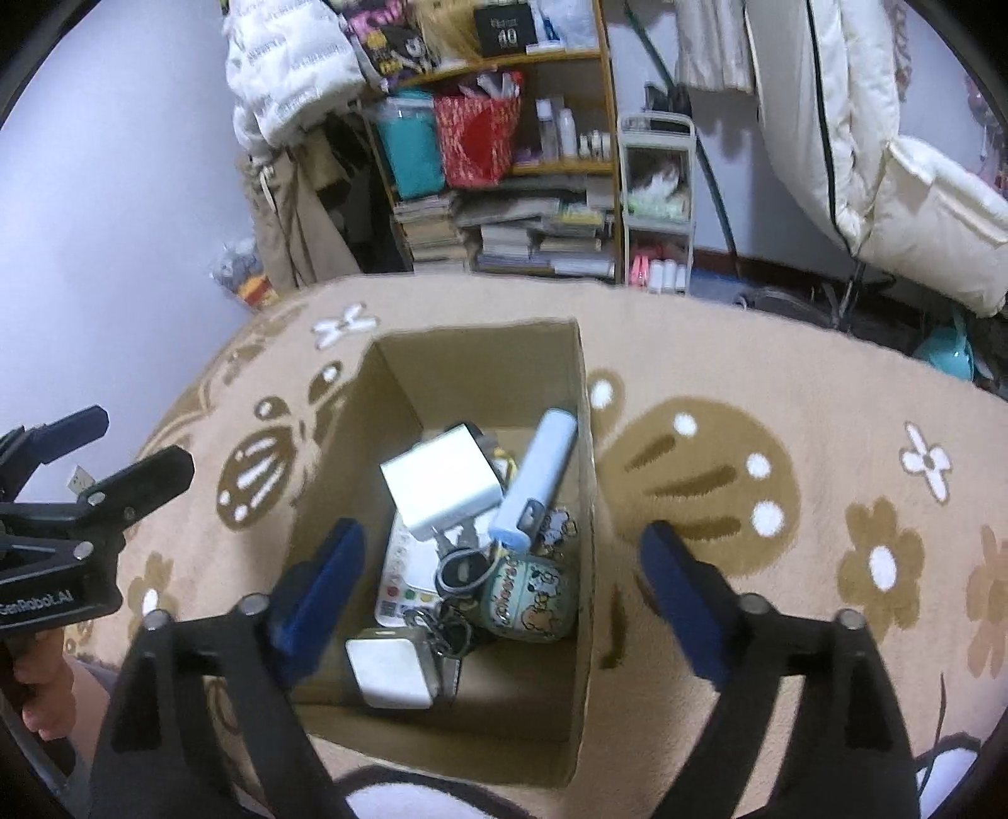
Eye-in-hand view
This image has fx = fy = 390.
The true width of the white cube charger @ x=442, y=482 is six centimetres.
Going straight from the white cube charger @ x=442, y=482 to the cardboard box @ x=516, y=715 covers fifteen centimetres.
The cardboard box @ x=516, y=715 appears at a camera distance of nineteen centimetres.
